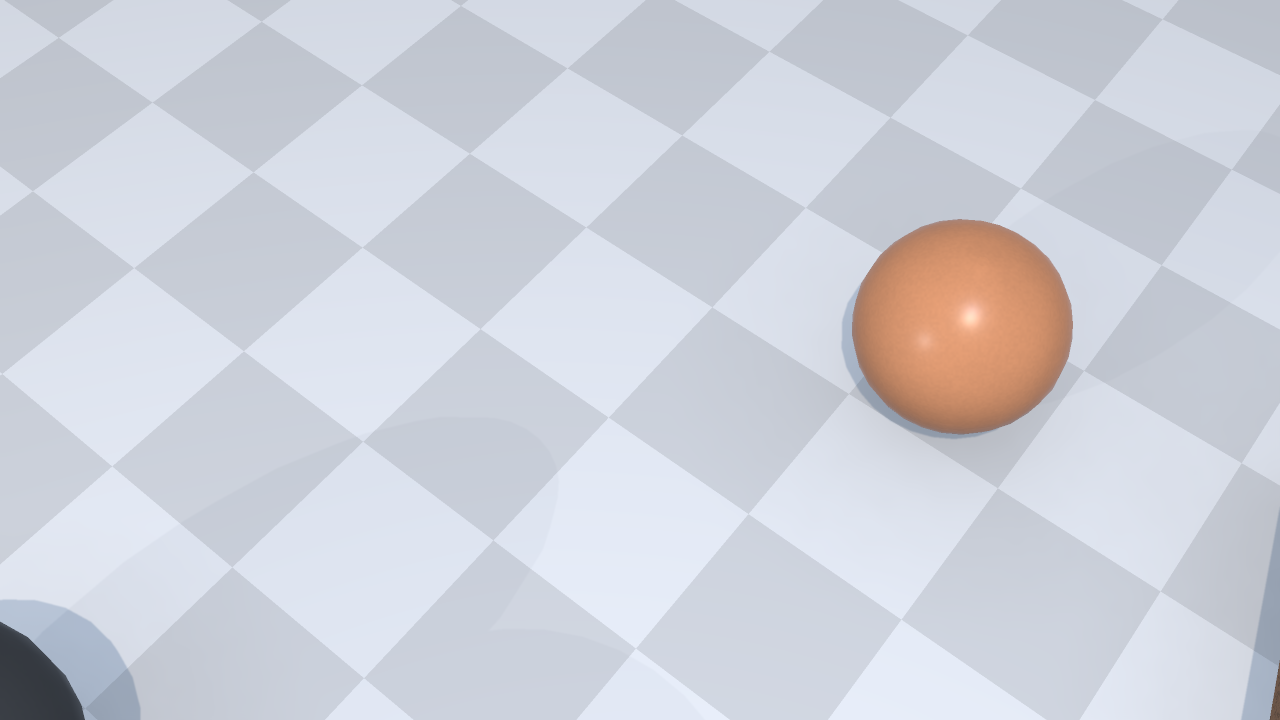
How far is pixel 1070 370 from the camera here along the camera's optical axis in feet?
0.96

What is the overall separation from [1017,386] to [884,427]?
0.04 metres

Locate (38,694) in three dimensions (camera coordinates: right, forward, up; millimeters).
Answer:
(-94, 213, -52)

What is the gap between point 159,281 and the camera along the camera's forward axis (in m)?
0.31

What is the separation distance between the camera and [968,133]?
0.33 meters

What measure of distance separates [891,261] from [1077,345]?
0.190 ft

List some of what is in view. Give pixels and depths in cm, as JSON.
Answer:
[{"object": "ball", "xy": [962, 326], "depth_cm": 25.2}]

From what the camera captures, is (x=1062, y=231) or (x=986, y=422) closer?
(x=986, y=422)

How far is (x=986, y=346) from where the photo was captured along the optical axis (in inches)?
9.91

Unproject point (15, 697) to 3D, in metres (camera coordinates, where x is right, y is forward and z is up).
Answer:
(-0.095, 0.208, -0.051)

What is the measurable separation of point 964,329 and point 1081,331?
59 millimetres

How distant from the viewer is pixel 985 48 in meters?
0.35

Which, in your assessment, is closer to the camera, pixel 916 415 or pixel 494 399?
pixel 916 415

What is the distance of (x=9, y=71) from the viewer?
0.34 meters

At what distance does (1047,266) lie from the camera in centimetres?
26.1

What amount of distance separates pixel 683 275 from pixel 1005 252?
0.08 m

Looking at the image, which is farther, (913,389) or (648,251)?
(648,251)

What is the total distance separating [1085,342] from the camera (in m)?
0.30
